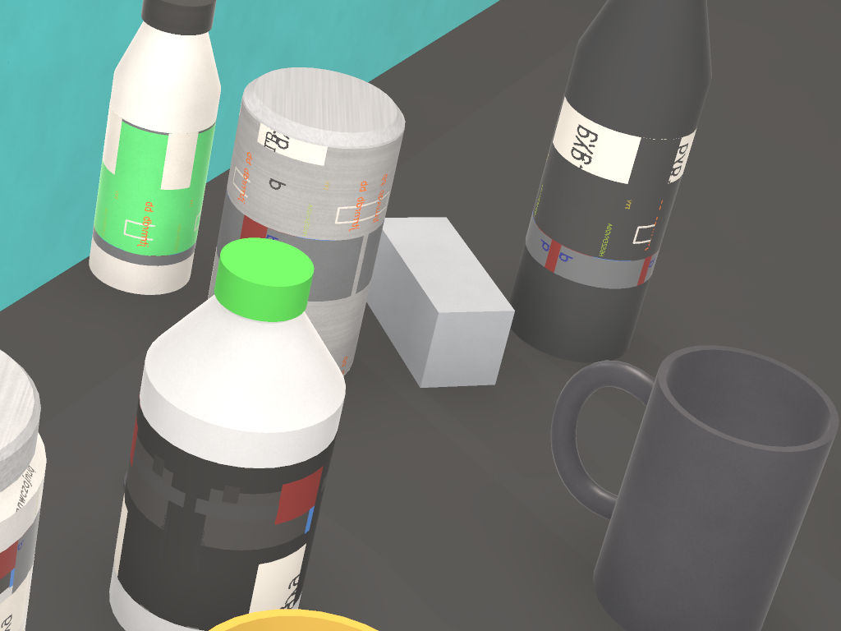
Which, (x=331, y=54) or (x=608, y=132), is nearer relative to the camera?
(x=608, y=132)

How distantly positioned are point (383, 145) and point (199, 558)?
0.658ft

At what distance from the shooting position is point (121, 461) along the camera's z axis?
726 millimetres

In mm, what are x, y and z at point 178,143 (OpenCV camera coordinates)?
(-102, -73, 797)

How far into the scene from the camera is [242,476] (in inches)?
23.55

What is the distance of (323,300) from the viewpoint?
0.766 metres

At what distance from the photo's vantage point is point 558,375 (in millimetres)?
846

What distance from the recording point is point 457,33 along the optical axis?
117.3 cm

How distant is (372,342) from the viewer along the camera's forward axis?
83.8 cm

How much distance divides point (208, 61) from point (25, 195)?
50.2 cm

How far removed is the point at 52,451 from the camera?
722 mm

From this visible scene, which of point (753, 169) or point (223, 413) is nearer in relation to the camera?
point (223, 413)

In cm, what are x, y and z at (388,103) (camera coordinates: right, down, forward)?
(-1.3, -8.5, 76.2)

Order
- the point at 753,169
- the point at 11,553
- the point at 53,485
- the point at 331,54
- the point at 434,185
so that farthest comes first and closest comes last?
the point at 331,54 → the point at 753,169 → the point at 434,185 → the point at 53,485 → the point at 11,553

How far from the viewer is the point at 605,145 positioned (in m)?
0.807

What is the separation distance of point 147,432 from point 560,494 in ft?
0.716

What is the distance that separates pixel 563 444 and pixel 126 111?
235 mm

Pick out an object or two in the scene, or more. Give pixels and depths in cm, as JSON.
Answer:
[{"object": "can", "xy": [316, 186], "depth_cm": 73.6}, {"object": "bottle", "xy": [157, 150], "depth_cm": 79.7}]
